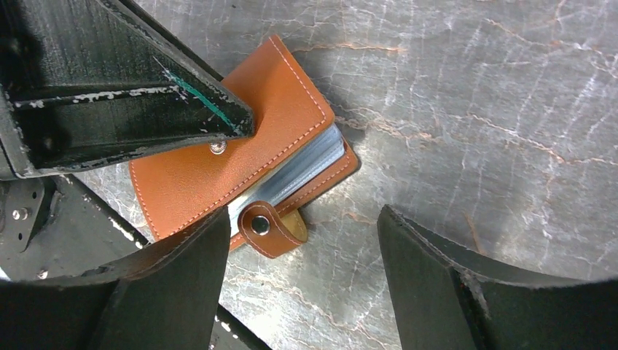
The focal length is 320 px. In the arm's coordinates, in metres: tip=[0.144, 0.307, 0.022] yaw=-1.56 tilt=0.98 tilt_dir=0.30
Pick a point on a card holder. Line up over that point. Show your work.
Card holder: pixel (187, 179)
Where the gripper would land: (318, 208)
Offset right in the picture ≈ -0.054 m
Offset up in the picture ≈ 0.016 m
Picture right, in the arm's axes = (cos(yaw), sin(yaw)) = (cos(-1.56), sin(-1.56)) = (0.011, -1.000)
Picture up, in the arm's axes = (-sin(yaw), cos(yaw)) = (1.000, 0.011)
Move = offset right · picture right + offset up · picture up = -0.054 · (0.011, -1.000) + 0.016 · (1.000, 0.011) = (0.015, 0.054) m
Target = tip + move = (0.144, 0.307) + (0.015, 0.054) = (0.159, 0.361) m
Distance to move = √(0.015² + 0.054²) = 0.056 m
Lined up to begin with (within 0.02 m)? 0.056 ≥ 0.02, so no
